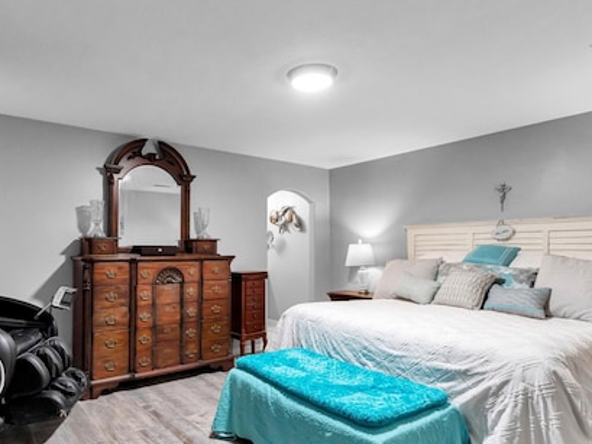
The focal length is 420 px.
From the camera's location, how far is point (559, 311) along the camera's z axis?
122 inches

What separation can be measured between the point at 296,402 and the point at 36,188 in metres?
2.87

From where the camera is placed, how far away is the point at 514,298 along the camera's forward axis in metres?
3.20

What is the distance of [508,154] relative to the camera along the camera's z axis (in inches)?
167

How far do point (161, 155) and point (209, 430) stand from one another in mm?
2650

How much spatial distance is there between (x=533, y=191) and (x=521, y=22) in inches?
88.0

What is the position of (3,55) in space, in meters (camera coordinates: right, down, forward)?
(-1.71, -0.97, 2.25)

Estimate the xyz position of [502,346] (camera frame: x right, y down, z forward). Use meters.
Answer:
(1.03, 0.64, 2.25)

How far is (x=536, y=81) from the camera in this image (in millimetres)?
3049

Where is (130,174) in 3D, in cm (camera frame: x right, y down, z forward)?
(-165, -47, 395)

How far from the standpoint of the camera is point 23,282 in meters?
3.29

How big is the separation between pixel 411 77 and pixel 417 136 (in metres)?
1.58

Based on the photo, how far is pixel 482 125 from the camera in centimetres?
405

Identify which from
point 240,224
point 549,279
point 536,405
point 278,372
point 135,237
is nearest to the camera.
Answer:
point 536,405

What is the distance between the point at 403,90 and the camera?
309 cm

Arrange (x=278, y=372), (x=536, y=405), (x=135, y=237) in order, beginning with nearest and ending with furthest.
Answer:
1. (x=536, y=405)
2. (x=278, y=372)
3. (x=135, y=237)

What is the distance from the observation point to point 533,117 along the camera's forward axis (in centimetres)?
390

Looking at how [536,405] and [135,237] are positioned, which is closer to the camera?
[536,405]

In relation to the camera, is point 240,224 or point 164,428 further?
point 240,224

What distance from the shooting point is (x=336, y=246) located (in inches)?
229

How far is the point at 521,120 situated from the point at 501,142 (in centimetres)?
35

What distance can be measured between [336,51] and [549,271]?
232cm

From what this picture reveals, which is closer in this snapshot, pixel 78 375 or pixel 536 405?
pixel 536 405
